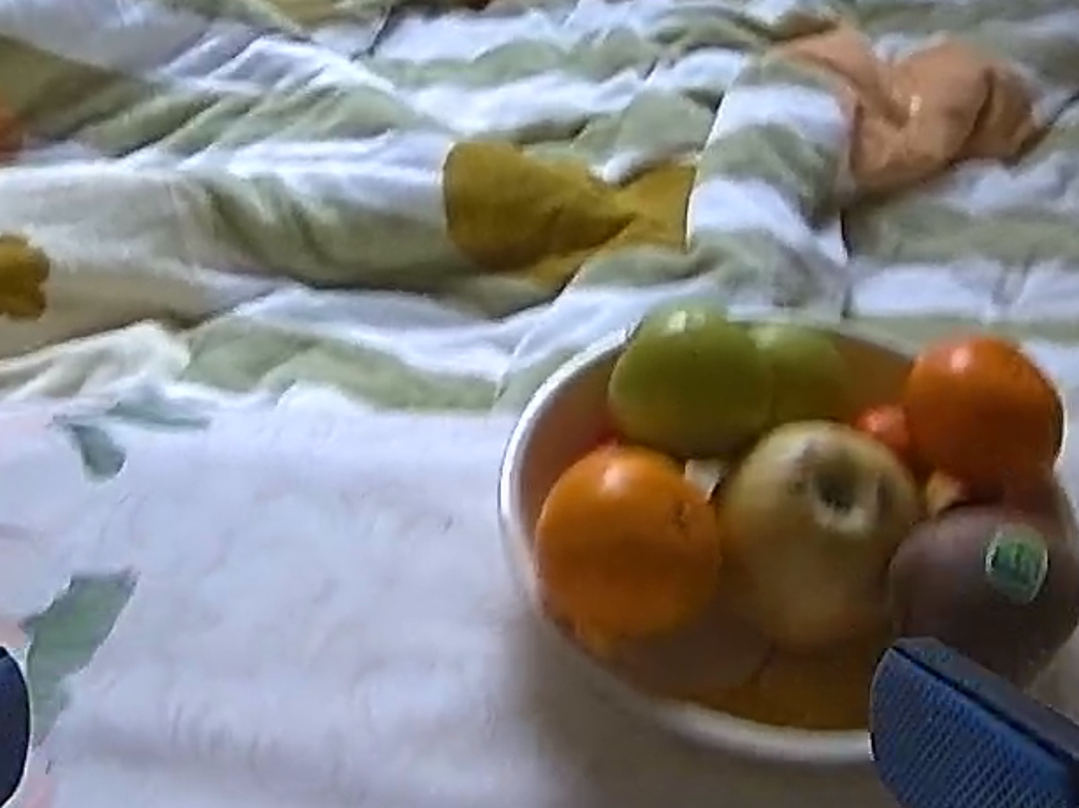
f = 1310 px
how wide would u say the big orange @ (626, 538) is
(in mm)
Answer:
53 mm.
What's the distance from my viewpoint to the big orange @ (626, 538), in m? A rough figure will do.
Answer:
0.36 m.
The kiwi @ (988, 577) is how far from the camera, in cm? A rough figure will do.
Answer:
34 cm.
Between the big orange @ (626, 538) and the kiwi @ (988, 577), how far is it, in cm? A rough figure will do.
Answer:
10 cm.
